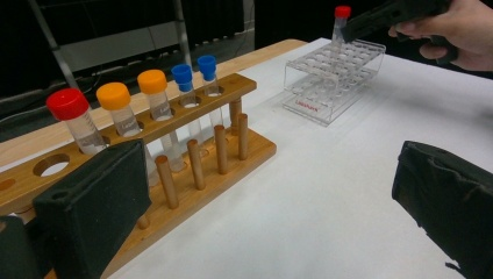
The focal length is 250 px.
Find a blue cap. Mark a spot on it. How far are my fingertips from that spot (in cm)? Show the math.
Where the fingertips would meet: at (267, 156), depth ~ 11.4 cm
Blue cap: at (181, 70), depth ~ 22.2 cm
Ahead = object depth - fingertip depth = 22.2 - 11.4 = 10.8 cm
Right of the fingertips ~ -6.6 cm
Down from the fingertips ~ -6.9 cm
Distance = sqrt(ahead**2 + right**2 + down**2) = sqrt(10.8**2 + (-6.6)**2 + (-6.9)**2) = 14.4 cm
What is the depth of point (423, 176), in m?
0.074
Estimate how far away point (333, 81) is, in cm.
32.2
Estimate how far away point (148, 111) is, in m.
0.231
